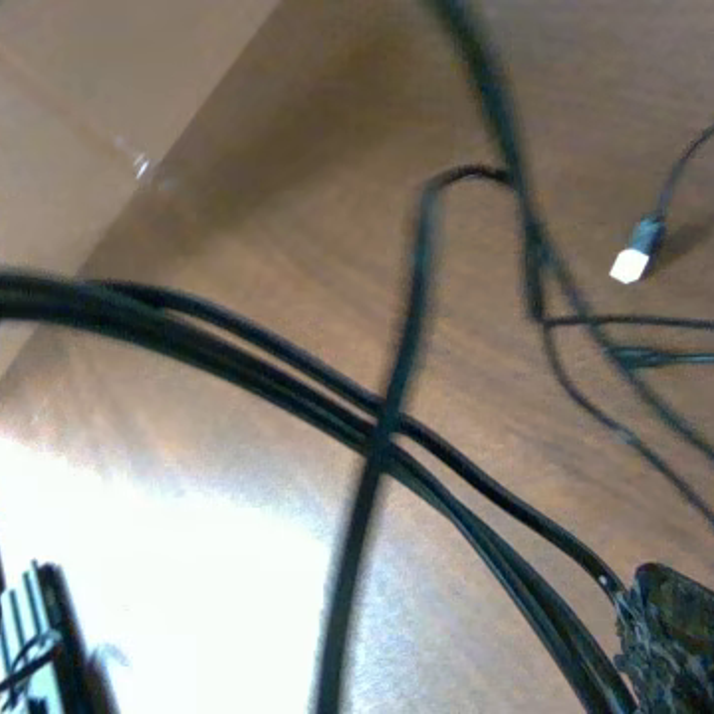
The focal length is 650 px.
1. Gripper needs to go left or right to reach the small silver plug seen at 633,256?
My answer: right.
2. What forward advance puts the fingertips level with the small silver plug seen at 633,256?
24 centimeters.
